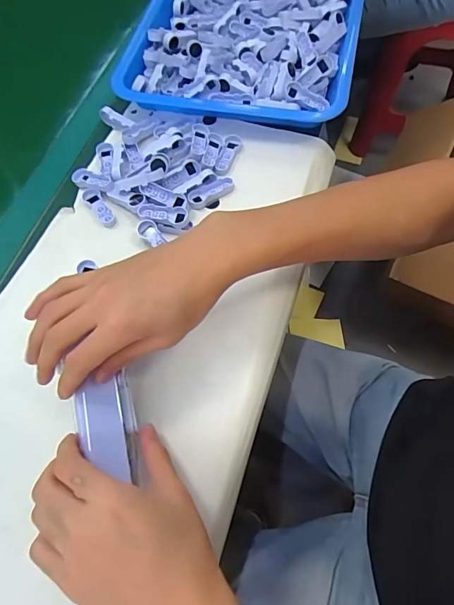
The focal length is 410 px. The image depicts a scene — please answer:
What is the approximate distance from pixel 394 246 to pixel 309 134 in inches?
7.35

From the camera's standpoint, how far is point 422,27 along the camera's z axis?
3.235 ft

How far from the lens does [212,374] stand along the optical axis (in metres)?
0.341

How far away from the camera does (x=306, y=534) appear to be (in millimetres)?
480

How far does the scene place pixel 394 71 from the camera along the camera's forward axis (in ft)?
3.963

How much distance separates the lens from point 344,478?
512mm

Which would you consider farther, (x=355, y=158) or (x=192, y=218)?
(x=355, y=158)

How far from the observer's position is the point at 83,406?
0.957 feet

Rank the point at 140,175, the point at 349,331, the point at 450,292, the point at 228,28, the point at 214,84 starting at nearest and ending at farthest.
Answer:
the point at 140,175 → the point at 214,84 → the point at 228,28 → the point at 450,292 → the point at 349,331

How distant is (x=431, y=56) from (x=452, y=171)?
50.69 inches

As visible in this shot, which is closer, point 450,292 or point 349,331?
point 450,292

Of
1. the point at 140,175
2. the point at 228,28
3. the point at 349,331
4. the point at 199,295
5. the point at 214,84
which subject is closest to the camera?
the point at 199,295

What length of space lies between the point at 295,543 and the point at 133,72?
0.585 meters

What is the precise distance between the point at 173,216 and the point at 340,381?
29.3 centimetres

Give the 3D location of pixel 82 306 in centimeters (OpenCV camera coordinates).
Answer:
(-9.6, 0.3, 27.2)

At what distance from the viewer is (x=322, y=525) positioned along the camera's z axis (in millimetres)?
487

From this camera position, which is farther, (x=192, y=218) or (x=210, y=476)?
(x=192, y=218)

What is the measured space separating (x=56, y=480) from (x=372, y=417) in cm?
33.8

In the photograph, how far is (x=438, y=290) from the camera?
80.4 centimetres

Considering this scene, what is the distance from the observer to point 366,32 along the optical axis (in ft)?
3.232

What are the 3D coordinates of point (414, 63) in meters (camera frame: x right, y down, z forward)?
(0.614, -0.782, 1.343)

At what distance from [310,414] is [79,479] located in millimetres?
332

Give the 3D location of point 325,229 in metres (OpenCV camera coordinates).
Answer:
(0.073, -0.054, 0.306)
